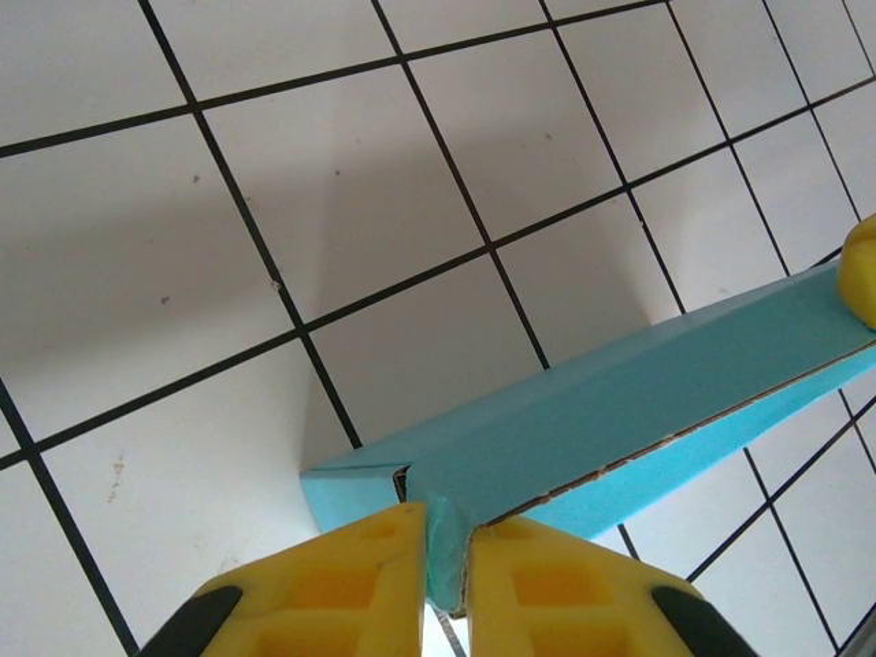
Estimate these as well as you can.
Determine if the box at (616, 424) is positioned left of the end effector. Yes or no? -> No.
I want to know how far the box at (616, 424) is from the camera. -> The box at (616, 424) has a depth from the camera of 10.2 centimeters.
